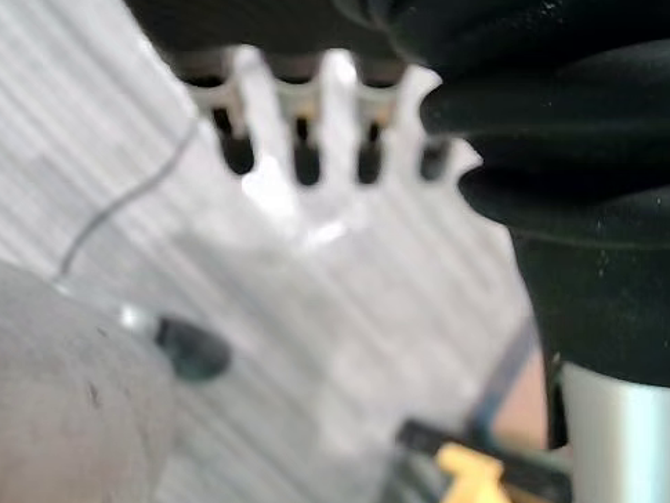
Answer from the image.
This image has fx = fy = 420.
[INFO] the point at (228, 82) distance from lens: 0.132 metres
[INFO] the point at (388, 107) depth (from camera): 0.139 metres
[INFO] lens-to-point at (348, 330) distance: 0.628 metres
